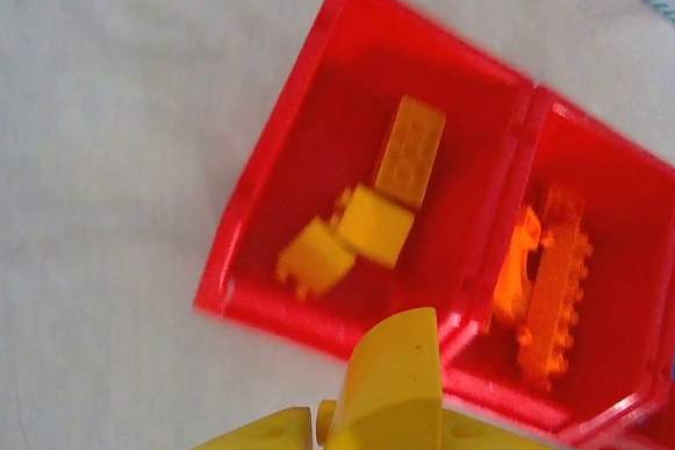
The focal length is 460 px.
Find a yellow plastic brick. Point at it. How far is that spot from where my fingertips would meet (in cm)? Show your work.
Where the fingertips would meet: pixel (368, 436), depth ≈ 9.3 cm
Yellow plastic brick: pixel (403, 175), depth ≈ 27.8 cm
Ahead = object depth - fingertip depth = 27.8 - 9.3 = 18.5 cm
Right of the fingertips ≈ 2.3 cm
Down from the fingertips ≈ -8.9 cm
Straight-line distance = √(ahead² + right² + down²) = √(18.5² + 2.3² + (-8.9)²) = 20.7 cm
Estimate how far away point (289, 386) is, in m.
0.266
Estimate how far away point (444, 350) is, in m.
0.231
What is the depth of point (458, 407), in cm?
29.8
